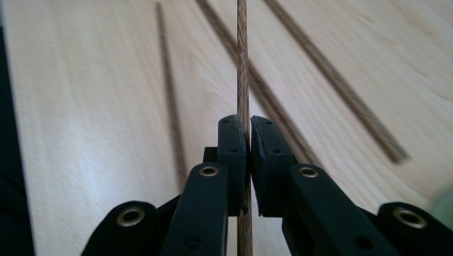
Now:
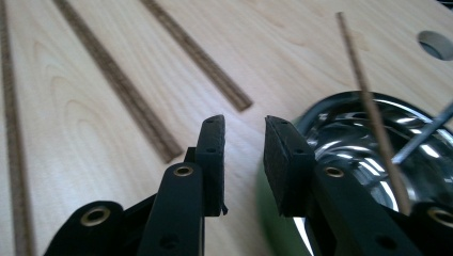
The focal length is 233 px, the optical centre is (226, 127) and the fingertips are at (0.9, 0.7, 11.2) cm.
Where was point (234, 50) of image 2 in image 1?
[380, 94]
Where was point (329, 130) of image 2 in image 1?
out of view
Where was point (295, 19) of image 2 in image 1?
[438, 69]
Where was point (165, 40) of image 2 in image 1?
[311, 71]
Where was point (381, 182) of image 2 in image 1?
out of view
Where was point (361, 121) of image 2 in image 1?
out of view
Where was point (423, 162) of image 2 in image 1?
out of view
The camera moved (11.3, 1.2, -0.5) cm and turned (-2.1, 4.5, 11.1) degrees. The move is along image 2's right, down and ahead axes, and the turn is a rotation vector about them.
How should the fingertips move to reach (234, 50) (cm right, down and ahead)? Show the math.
Match in image 1: (380, 94)
Lens distortion: small
With the camera's turn undone = (380, 94) rotated by (2.1, -4.5, -11.1) degrees = (347, 61)
Disparity in x = 347 − 234 = 113 px
Pixels from centre = 347 − 226 = 121 px
Depth = (focal length × move right − pixels from centre × move ahead) ÷ disparity = (233 × 11.3 − 121 × (-0.5)) ÷ 113 = (2632.9 − (-60.5)) ÷ 113 = 2693.4 ÷ 113 = 23.8 cm
Right of the camera = (x − centre x) × depth ÷ focal length = (234 − 226) × 23.8 ÷ 233 = 0.8 cm
Down from the camera = (y − centre y) × depth ÷ focal length = (50 − 127) × 23.8 ÷ 233 = -7.9 cm
From the fingertips = (right, down, depth) − fingertips = (0.8, -7.9, 23.8) − (0.9, 0.7, 11.2) = (-0.1, -8.6, 12.6) cm
Would the fingertips close on that exact spot? no
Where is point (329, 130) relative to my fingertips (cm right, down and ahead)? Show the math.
Match in image 1: out of view, so can't triangulate
Estimated depth ≈ 16.3 cm
Right of the camera = (x − centre x) × depth ÷ focal length = (329 − 226) × 16.3 ÷ 233 = 7.2 cm
Down from the camera = (y − centre y) × depth ÷ focal length = (130 − 127) × 16.3 ÷ 233 = 0.2 cm
From the fingertips = (right, down, depth) − fingertips = (7.2, 0.2, 16.3) − (0.9, 0.7, 11.2) = (6.3, -0.5, 5.1) cm
Would the fingertips close on that exact spot? no
